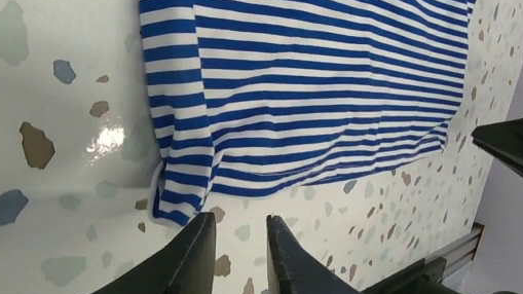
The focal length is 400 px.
For alignment with the striped cloth at 316,38, is a left correction of the hand required? (Y/N)
=> N
The striped cloth at 316,38 — how far ahead of the fingertips along the approach axis?
=> 14.1 centimeters
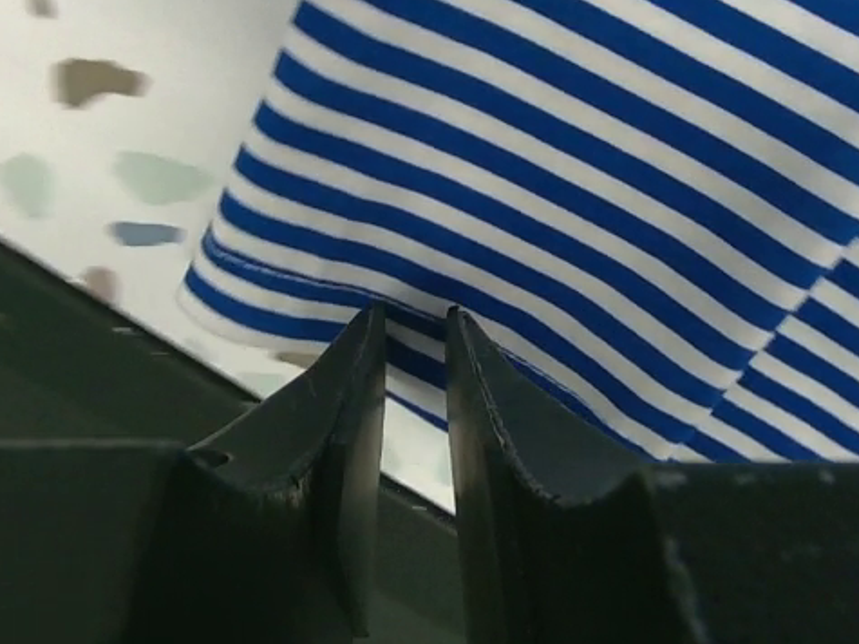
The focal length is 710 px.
For alignment with the striped hem at 297,286, is a left correction of the hand required? (Y/N)
=> Y
The striped hem at 297,286 — how far ahead of the fingertips along the approach axis?
=> 1.0 centimeters
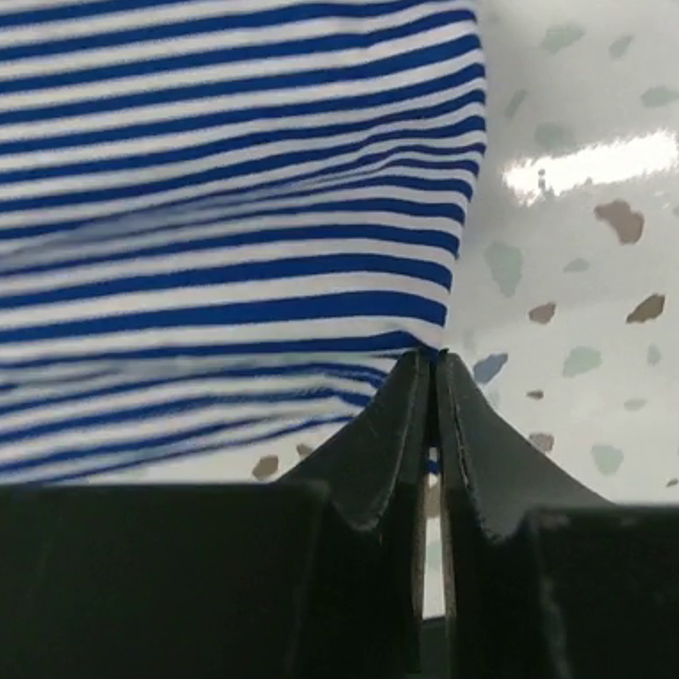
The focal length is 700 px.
For alignment with the striped hem at 157,114, is a left correction of the hand required? (Y/N)
=> Y
The striped hem at 157,114 — how far ahead of the fingertips along the approach axis?
=> 10.5 centimeters
